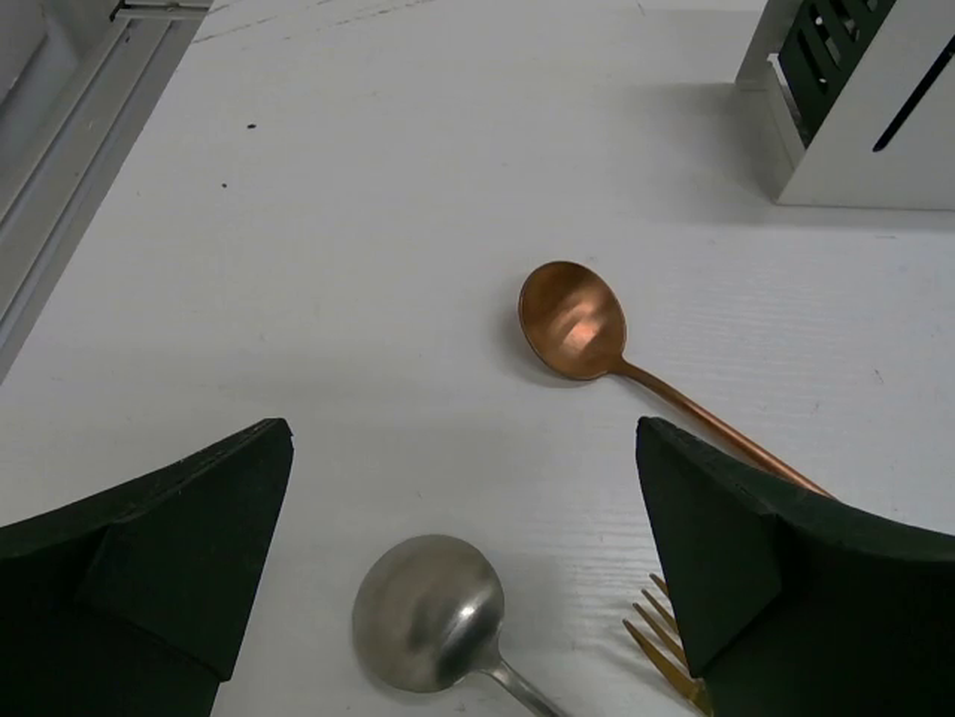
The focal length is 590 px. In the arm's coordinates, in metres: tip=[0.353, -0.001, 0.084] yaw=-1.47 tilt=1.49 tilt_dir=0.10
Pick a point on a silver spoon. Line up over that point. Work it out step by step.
Silver spoon: pixel (429, 604)
Where the gripper would land: (463, 524)
Gap right in the picture ≈ -0.011 m
Gap up in the picture ≈ -0.028 m
Picture right, in the arm's axes = (cos(yaw), sin(yaw)) = (cos(-1.47), sin(-1.47)) = (0.101, -0.995)
Picture up, in the arm's axes = (-sin(yaw), cos(yaw)) = (0.995, 0.101)
Move = gap right × picture right + gap up × picture up = -0.011 × (0.101, -0.995) + (-0.028) × (0.995, 0.101) = (-0.029, 0.008) m
Target = tip + move = (0.353, -0.001) + (-0.029, 0.008) = (0.324, 0.007) m
Length of the move = √((-0.029)² + 0.008²) = 0.030 m
Already lined up (within 0.02 m)? 0.030 ≥ 0.02, so no
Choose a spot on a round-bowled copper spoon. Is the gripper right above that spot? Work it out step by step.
Round-bowled copper spoon: pixel (572, 314)
Where the gripper would land: (463, 524)
Gap right in the picture ≈ 0.043 m
Gap up in the picture ≈ 0.080 m
Picture right, in the arm's axes = (cos(yaw), sin(yaw)) = (cos(-1.47), sin(-1.47)) = (0.101, -0.995)
Picture up, in the arm's axes = (-sin(yaw), cos(yaw)) = (0.995, 0.101)
Move = gap right × picture right + gap up × picture up = 0.043 × (0.101, -0.995) + 0.080 × (0.995, 0.101) = (0.084, -0.035) m
Target = tip + move = (0.353, -0.001) + (0.084, -0.035) = (0.437, -0.036) m
Length of the move = √(0.084² + (-0.035)²) = 0.091 m
Lined up (within 0.02 m)? 0.091 ≥ 0.02, so no
